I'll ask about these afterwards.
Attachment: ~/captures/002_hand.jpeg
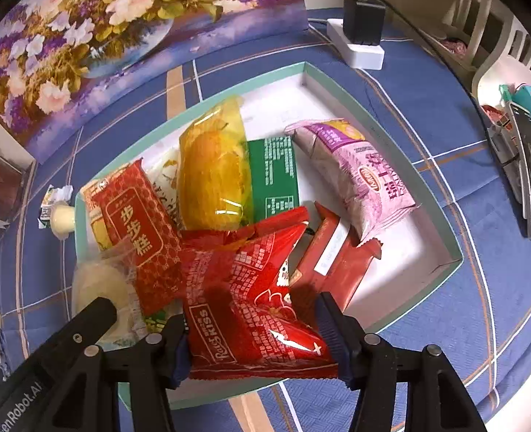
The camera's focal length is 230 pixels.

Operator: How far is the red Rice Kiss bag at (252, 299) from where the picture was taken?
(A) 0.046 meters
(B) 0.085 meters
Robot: B
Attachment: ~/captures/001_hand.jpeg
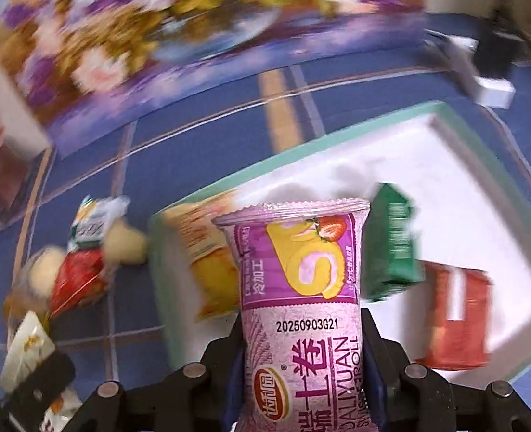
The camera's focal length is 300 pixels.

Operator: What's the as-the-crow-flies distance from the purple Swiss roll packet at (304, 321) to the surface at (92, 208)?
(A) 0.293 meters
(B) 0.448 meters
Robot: A
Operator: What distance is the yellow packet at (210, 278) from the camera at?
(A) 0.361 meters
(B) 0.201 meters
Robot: B
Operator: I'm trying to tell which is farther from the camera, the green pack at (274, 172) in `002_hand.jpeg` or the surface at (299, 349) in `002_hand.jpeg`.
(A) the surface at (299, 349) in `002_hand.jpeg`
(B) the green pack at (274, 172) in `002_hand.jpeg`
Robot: B
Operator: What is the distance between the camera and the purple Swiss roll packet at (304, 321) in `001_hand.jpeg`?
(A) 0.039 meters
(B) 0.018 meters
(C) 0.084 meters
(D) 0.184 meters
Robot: C
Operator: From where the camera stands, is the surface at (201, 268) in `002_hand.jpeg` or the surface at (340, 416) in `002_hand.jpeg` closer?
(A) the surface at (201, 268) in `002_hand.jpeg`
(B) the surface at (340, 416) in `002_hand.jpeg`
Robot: A
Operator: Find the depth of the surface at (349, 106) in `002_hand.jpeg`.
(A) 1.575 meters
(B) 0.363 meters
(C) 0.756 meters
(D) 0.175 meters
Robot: D
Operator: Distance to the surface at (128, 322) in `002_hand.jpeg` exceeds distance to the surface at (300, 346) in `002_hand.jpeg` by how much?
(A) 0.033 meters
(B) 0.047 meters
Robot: A
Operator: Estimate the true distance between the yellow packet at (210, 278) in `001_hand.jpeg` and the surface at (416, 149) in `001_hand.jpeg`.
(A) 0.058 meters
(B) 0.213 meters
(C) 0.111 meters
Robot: B
